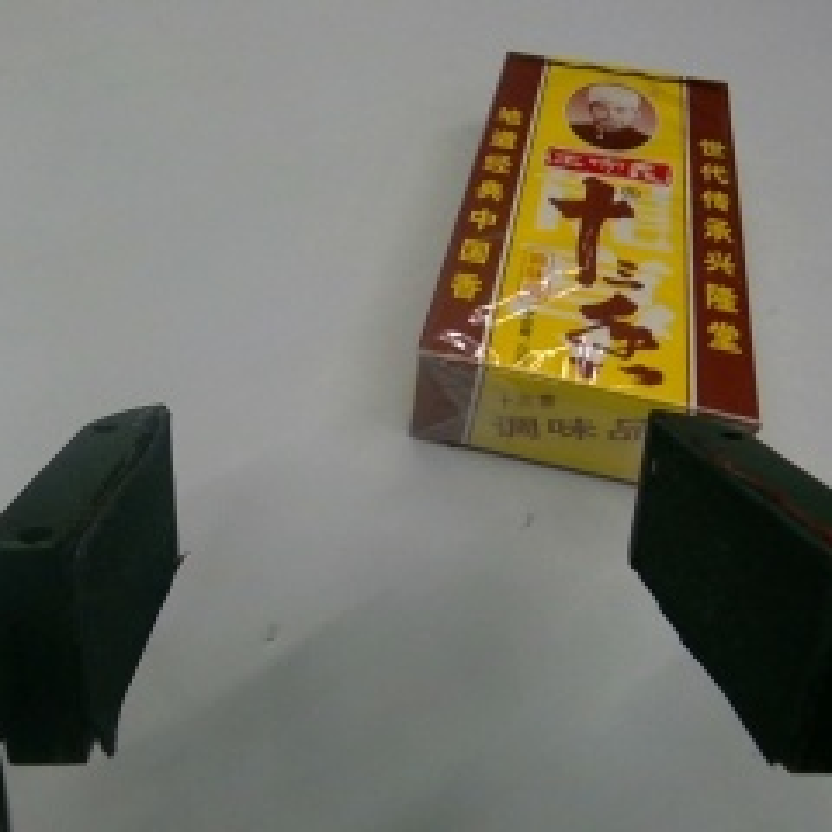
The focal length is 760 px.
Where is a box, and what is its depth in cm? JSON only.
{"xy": [591, 313], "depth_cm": 14.0}
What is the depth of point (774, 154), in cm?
21.7
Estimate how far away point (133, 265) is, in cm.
18.5
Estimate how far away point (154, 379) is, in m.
0.162
